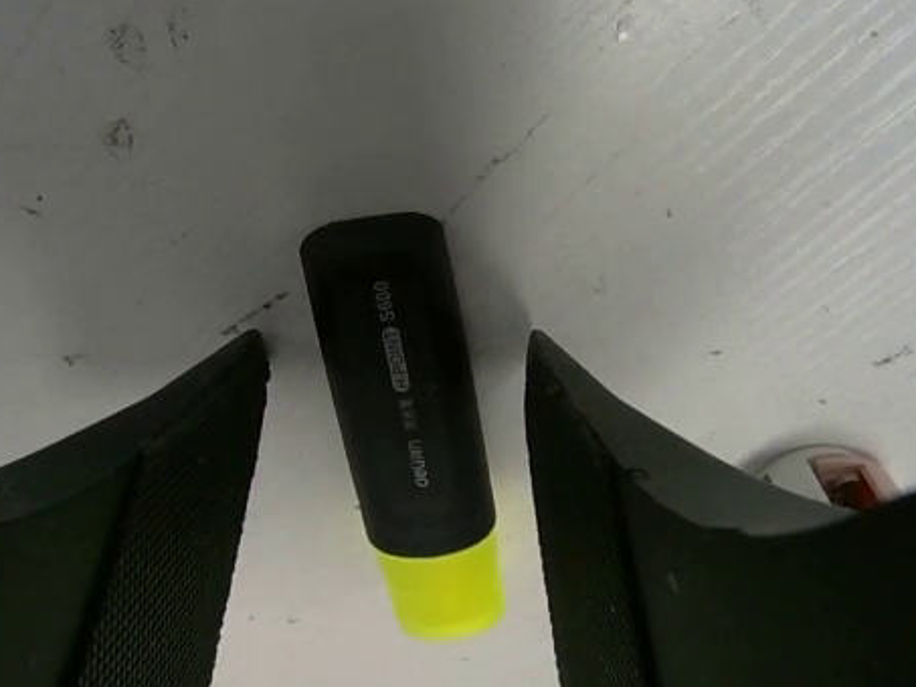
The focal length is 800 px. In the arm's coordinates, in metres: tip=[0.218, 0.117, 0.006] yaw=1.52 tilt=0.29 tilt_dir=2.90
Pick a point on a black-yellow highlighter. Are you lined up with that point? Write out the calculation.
Black-yellow highlighter: at (381, 285)
Going straight down, the gripper lands at: (391, 340)
Offset right in the picture ≈ -0.001 m
Offset up in the picture ≈ 0.022 m
Picture right, in the arm's axes = (cos(yaw), sin(yaw)) = (cos(1.52), sin(1.52)) = (0.051, 0.999)
Picture up, in the arm's axes = (-sin(yaw), cos(yaw)) = (-0.999, 0.051)
Move = offset right × picture right + offset up × picture up = -0.001 × (0.051, 0.999) + 0.022 × (-0.999, 0.051) = (-0.022, 0.000) m
Target = tip + move = (0.218, 0.117) + (-0.022, 0.000) = (0.196, 0.117) m
Length of the move = √((-0.022)² + 0.000²) = 0.022 m
Lined up (within 0.02 m)? 0.022 ≥ 0.02, so no
